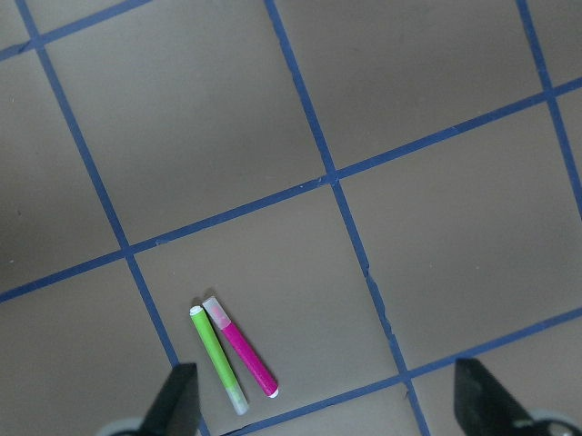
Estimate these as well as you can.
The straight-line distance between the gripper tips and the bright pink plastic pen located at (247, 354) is 291 mm.
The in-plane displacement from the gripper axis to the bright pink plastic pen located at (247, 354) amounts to 59 mm left and 112 mm down.
